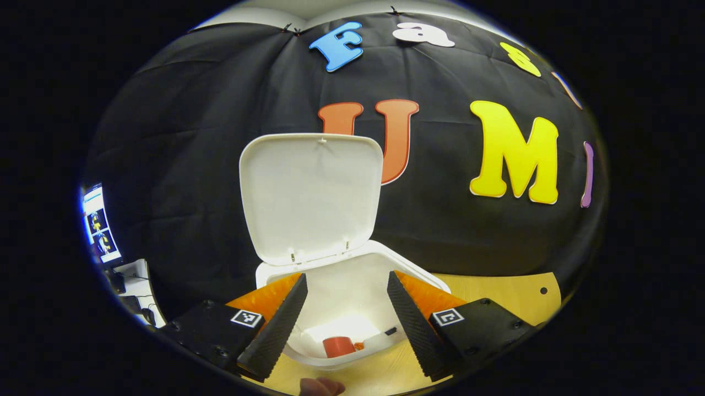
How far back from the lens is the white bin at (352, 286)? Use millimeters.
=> 289
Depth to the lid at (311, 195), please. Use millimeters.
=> 206
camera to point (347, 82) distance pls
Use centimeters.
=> 44.7
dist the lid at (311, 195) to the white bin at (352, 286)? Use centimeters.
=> 20.6
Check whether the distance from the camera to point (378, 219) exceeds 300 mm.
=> Yes.
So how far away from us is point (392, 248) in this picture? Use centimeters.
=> 51.1
